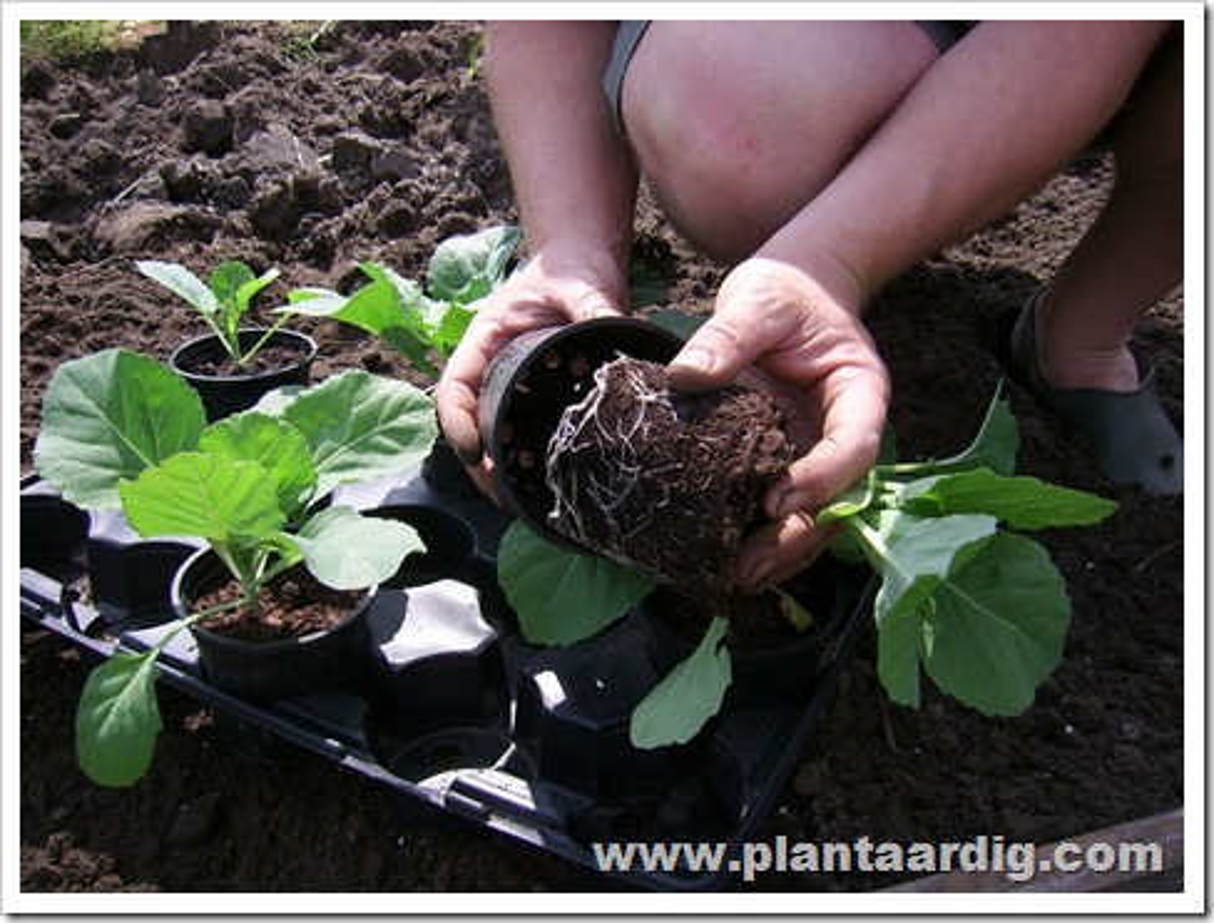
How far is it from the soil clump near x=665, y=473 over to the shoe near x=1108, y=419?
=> approx. 0.373 metres
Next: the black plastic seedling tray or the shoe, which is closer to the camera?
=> the black plastic seedling tray
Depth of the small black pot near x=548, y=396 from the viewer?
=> approx. 0.839 metres
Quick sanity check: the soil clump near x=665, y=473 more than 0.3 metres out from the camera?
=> yes
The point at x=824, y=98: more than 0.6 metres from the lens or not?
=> yes
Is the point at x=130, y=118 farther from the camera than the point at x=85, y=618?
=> yes
